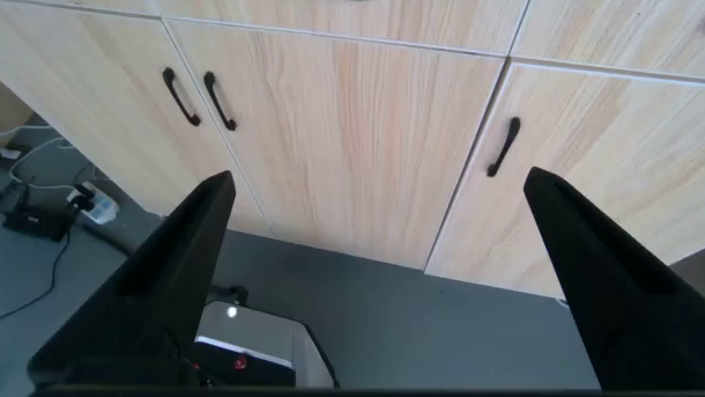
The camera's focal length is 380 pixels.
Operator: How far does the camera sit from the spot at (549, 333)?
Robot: 106.7 centimetres.
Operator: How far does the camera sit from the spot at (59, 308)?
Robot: 102.9 centimetres.
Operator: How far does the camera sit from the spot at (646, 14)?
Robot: 34.9 centimetres.
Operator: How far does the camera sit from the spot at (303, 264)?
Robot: 111.4 centimetres.
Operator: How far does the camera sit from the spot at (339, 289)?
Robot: 108.4 centimetres.
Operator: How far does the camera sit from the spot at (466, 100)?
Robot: 47.6 centimetres.
